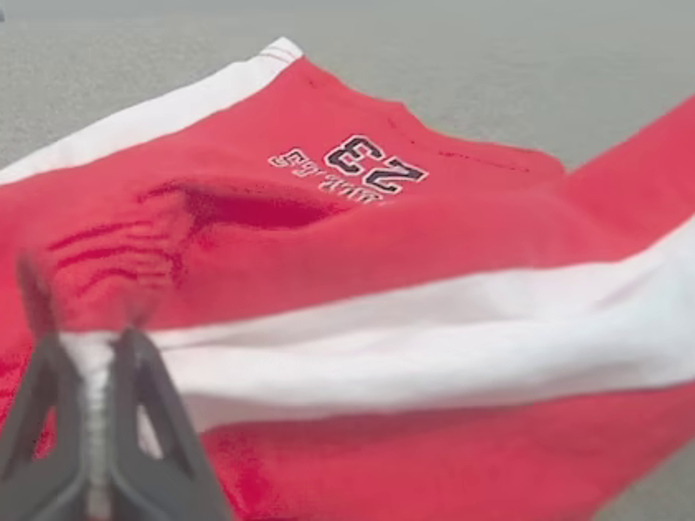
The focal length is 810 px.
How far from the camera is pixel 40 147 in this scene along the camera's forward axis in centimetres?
29.9

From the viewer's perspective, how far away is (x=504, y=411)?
0.134 metres

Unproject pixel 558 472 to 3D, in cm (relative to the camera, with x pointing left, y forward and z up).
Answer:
(-3.1, 13.8, -3.3)

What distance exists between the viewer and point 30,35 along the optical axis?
382mm

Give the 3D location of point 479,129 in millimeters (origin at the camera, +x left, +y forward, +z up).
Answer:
(-58, 411, 61)

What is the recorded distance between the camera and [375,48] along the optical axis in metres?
0.466

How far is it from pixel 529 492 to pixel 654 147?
87mm

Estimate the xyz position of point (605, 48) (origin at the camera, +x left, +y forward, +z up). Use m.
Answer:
(-0.150, 0.561, 0.130)

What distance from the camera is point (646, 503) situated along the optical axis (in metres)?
0.270

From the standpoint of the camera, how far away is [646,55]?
0.569 metres

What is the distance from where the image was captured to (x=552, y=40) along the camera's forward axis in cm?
54.7

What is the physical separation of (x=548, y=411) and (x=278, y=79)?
272 millimetres

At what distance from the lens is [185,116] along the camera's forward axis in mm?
335

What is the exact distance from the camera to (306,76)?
0.390 metres
